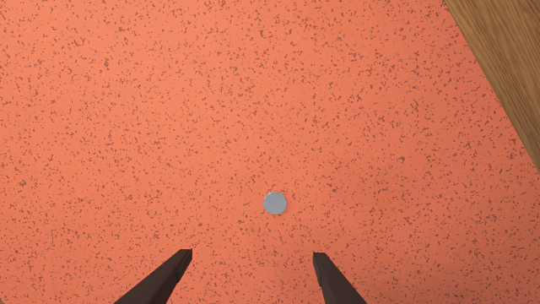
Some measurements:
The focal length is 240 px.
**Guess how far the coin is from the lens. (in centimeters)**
About 23.5 centimeters

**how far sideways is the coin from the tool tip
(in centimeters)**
1.3 centimeters to the right

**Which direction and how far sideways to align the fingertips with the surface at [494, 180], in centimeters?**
22.0 centimeters to the right

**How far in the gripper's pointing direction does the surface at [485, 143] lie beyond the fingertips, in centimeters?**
About 10.2 centimeters

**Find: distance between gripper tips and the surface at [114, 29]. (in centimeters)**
About 23.5 centimeters

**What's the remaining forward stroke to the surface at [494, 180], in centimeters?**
About 10.1 centimeters

